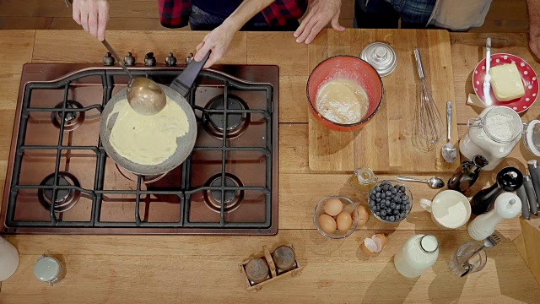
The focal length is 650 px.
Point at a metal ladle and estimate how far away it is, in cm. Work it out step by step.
Pixel: (141, 89)
Opposite edges: (103, 40), (158, 111)
Apparent size = sqrt((158 - 103)^2 + (111 - 40)^2) = 90 px
Physical size: about 20.8 cm
Depth = focal length * physical size / apparent size = 650 * 20.8 / 90 = 150.2 cm
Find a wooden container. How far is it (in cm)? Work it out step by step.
Pixel: (272, 268)
Opposite edges: (243, 275), (299, 262)
Apparent size = sqrt((299 - 243)^2 + (275 - 262)^2) = 57 px
Physical size: about 13.6 cm
Depth = focal length * physical size / apparent size = 650 * 13.6 / 57 = 155.1 cm
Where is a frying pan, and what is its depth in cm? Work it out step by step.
Pixel: (181, 141)
Opposite edges: (119, 165), (209, 51)
Apparent size = sqrt((209 - 119)^2 + (165 - 51)^2) = 145 px
Physical size: about 34.4 cm
Depth = focal length * physical size / apparent size = 650 * 34.4 / 145 = 154.2 cm
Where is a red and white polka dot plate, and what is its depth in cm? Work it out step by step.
Pixel: (525, 78)
Opposite edges: (475, 67), (537, 94)
Apparent size = sqrt((537 - 475)^2 + (94 - 67)^2) = 68 px
Physical size: about 17.6 cm
Depth = focal length * physical size / apparent size = 650 * 17.6 / 68 = 168.2 cm
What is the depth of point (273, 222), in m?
1.61
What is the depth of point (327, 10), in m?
1.76
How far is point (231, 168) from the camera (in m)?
1.66
